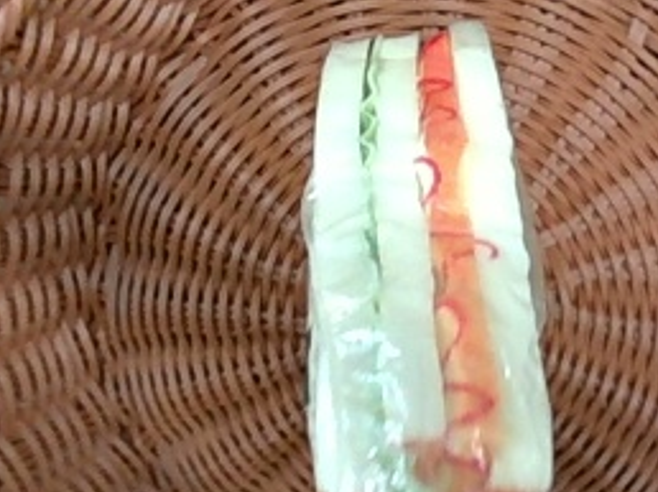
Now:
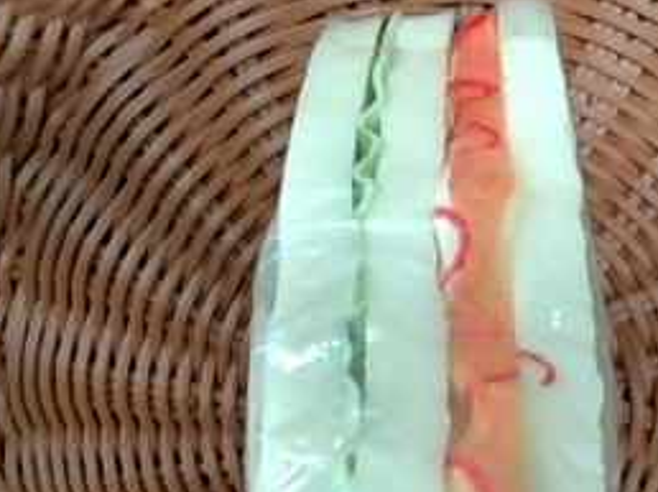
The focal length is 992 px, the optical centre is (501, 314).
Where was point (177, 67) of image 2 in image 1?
[224, 82]
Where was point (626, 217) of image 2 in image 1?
[548, 171]
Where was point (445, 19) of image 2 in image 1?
[413, 38]
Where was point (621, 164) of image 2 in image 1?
[542, 133]
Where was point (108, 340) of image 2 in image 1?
[182, 281]
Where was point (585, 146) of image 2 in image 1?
[516, 121]
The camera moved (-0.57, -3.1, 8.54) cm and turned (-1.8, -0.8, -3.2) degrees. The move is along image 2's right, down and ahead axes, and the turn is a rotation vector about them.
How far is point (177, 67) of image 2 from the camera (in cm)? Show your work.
Match in image 1: (224, 82)
Lens distortion: small
Without the rotation = (224, 82) rotated by (1.8, 0.8, 3.2) degrees = (251, 35)
Shift in x = 251 - 177 = 74 px
Pixels from centre = 251 - 501 = -250 px
Depth = (focal length * move right - pixels from centre * move ahead) / shift = (992 * (-0.57) - (-250) * 8.54) / 74 = (-565.44 - (-2135)) / 74 = 1569.56 / 74 = 21.2 cm
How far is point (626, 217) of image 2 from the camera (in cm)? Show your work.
Match in image 1: (548, 171)
Lens distortion: small
Without the rotation = (548, 171) rotated by (1.8, 0.8, 3.2) degrees = (571, 142)
Shift in y = 142 - 217 = -75 px
Pixels from centre = 142 - 314 = -172 px
Depth = (focal length * move down - pixels from centre * move ahead) / shift = (992 * (-3.1) - (-172) * 8.54) / (-75) = (-3075.2 - (-1468.88)) / (-75) = -1606.32 / (-75) = 21.4 cm
